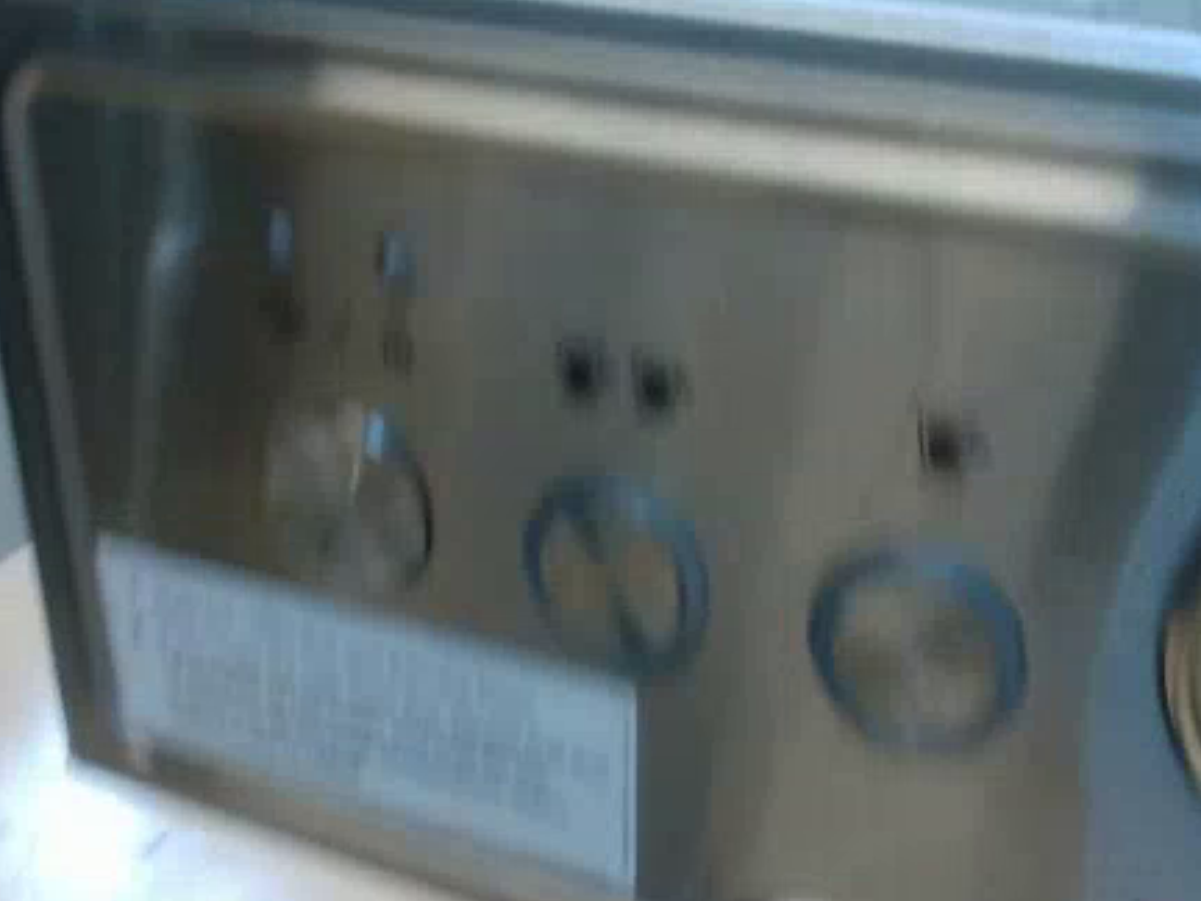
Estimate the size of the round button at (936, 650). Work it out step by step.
Real size ≈ 1.9 cm
Endpoints: (813, 650), (1021, 650)
Apparent size = 1021 - 813 = 208 px
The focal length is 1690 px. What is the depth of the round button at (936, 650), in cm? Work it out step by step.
Depth = focal length × real size / apparent size = 1690 × 1.9 / 208 = 15.4 cm
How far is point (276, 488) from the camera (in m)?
0.180
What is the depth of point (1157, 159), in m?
0.128
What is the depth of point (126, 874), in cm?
55.9
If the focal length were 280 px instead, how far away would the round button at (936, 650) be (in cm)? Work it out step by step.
Depth = focal length × real size / apparent size = 280 × 1.9 / 208 = 2.6 cm
